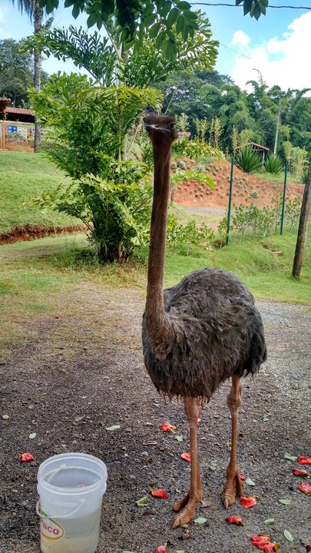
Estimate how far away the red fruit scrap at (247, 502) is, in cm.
303.5
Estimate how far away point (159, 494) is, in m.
3.05
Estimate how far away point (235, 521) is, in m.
2.85
